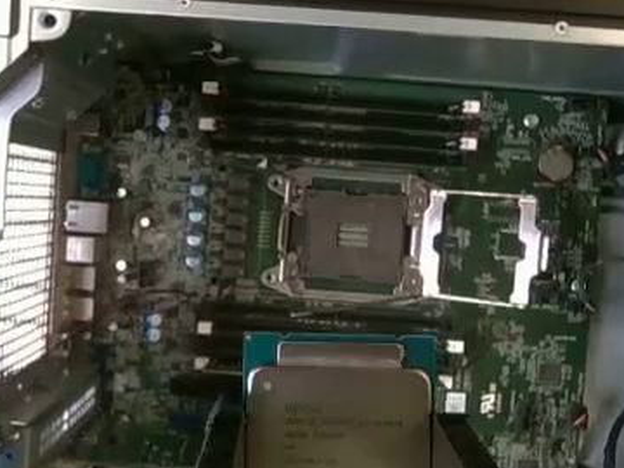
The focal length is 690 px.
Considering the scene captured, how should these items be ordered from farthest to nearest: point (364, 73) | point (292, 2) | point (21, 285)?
point (364, 73) → point (21, 285) → point (292, 2)

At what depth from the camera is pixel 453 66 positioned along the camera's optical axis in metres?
0.342

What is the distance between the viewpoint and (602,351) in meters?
0.426

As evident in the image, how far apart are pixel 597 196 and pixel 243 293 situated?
0.707 ft

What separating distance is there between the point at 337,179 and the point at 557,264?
5.46 inches

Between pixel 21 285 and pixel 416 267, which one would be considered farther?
pixel 416 267

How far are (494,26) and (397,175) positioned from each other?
0.509 ft

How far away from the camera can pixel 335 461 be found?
0.160m

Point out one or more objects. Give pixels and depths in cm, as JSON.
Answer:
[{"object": "cpu", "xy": [335, 456], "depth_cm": 16.0}, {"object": "green motherboard", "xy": [519, 351], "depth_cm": 41.0}]

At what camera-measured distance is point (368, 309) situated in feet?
1.326

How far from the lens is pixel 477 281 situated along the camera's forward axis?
0.407m

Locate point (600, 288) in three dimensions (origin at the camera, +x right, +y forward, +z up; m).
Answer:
(0.177, 0.425, -0.033)

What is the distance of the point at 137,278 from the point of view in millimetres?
393

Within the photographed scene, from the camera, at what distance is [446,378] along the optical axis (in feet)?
1.285

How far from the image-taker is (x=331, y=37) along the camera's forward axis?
0.288 metres

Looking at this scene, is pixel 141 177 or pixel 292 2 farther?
pixel 141 177

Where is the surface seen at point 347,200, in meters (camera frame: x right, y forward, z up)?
(0.020, 0.400, 0.020)

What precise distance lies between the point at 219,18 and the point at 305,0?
3.2 centimetres
